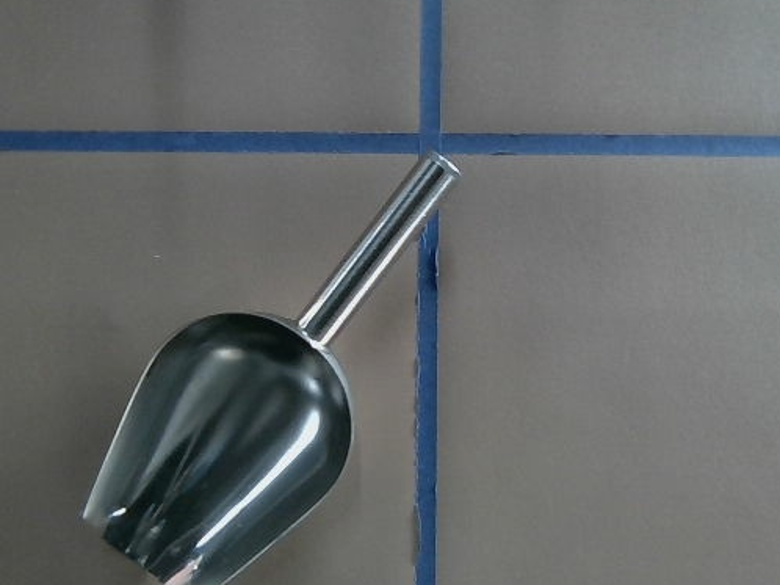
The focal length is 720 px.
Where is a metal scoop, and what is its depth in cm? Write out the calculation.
Pixel: (232, 439)
Edge pixels: (135, 561), (444, 159)
Span in pixels = √((444 − 135)² + (561 − 159)²) = 507 px
True span ≈ 23.3 cm
Depth = focal length × true span ÷ span in pixels = 720 × 23.3 ÷ 507 = 33.1 cm
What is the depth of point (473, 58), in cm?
35.7
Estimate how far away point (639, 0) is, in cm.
35.7
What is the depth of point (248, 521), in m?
0.335
